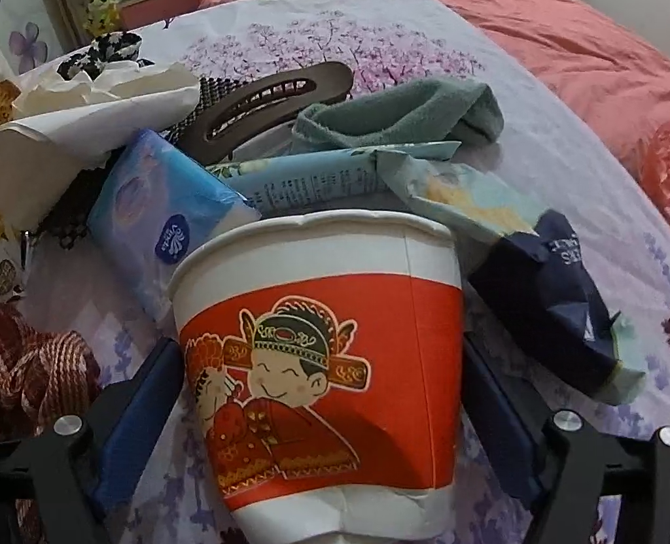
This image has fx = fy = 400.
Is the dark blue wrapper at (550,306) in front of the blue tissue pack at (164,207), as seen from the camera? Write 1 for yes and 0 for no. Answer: 1
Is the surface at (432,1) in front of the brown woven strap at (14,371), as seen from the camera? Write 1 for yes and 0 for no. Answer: 0
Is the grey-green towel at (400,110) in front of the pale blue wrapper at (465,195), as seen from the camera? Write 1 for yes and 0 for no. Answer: 0
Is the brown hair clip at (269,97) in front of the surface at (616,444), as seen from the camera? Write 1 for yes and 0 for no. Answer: 0
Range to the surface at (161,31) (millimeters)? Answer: Approx. 324 mm
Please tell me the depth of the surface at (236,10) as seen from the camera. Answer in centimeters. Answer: Approx. 33.2 cm
